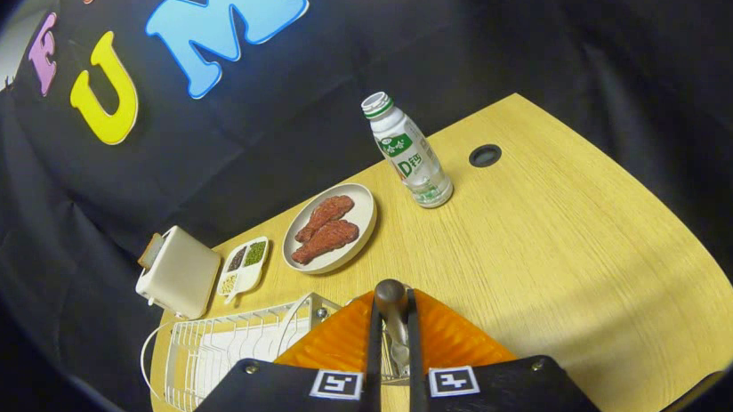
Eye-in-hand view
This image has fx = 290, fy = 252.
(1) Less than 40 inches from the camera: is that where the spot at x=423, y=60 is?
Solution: Yep
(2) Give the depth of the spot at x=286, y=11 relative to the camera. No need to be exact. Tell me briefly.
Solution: Approximately 17 inches.
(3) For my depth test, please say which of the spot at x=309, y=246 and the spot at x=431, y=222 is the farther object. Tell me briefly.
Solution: The spot at x=309, y=246, I'd say.
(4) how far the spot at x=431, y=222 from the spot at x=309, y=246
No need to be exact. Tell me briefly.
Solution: 9 inches
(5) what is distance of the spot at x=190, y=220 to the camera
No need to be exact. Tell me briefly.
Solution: 30 inches from the camera.
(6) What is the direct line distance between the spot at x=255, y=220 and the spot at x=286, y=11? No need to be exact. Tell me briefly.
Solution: Just about 23 inches.
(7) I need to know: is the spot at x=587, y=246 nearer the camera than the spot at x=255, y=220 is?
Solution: Yep
